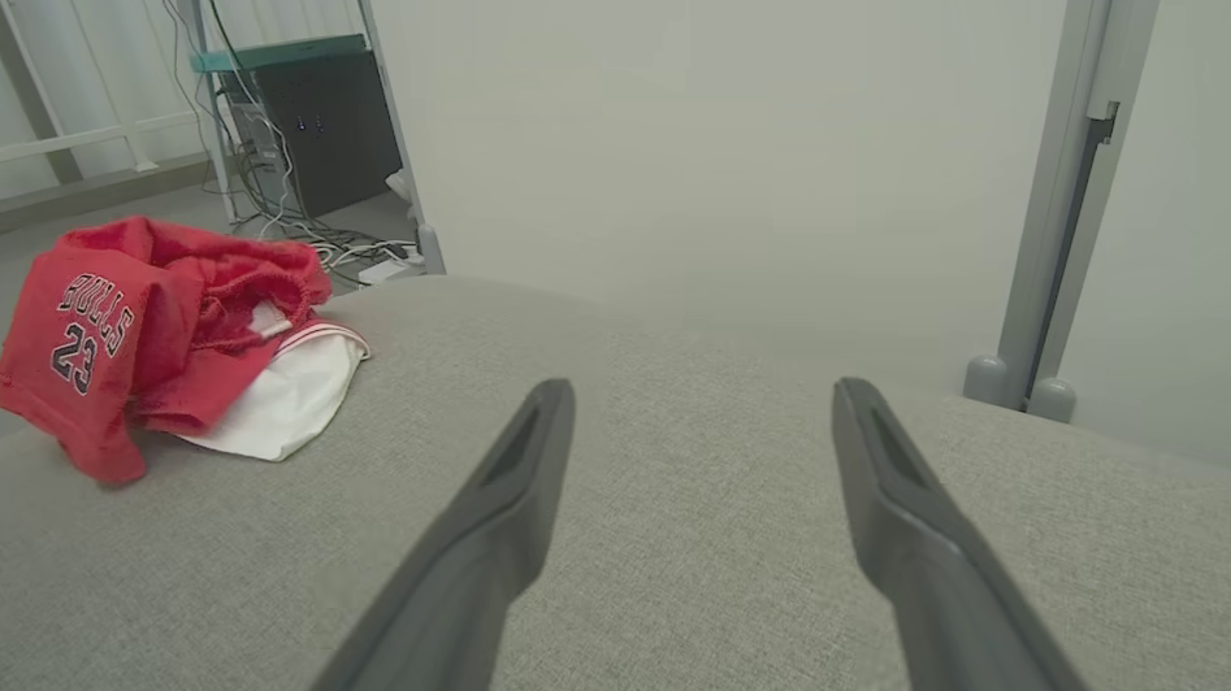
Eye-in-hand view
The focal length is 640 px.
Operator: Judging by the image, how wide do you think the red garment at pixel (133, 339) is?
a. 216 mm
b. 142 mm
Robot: b. 142 mm
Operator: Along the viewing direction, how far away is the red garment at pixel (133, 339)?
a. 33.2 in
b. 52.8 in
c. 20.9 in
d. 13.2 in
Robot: d. 13.2 in
